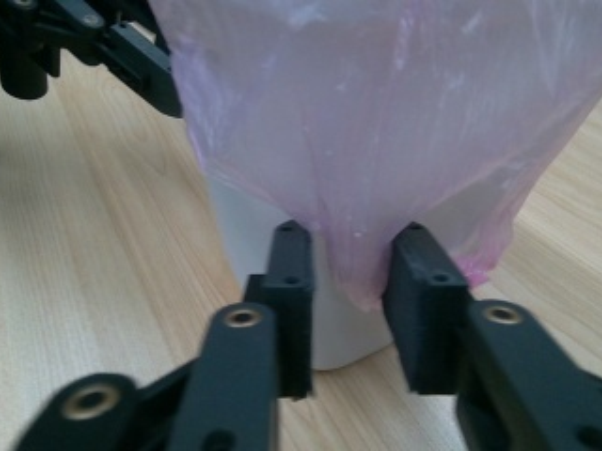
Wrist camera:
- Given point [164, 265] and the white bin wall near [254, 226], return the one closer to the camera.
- The white bin wall near [254, 226].
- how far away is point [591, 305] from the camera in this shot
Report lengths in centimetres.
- Roughly 20.6 centimetres.
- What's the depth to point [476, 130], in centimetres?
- Roughly 8.6 centimetres.
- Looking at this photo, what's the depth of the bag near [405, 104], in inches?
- Roughly 3.2 inches.
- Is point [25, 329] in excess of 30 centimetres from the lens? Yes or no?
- No.
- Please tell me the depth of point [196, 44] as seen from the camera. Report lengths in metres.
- Roughly 0.104 metres.
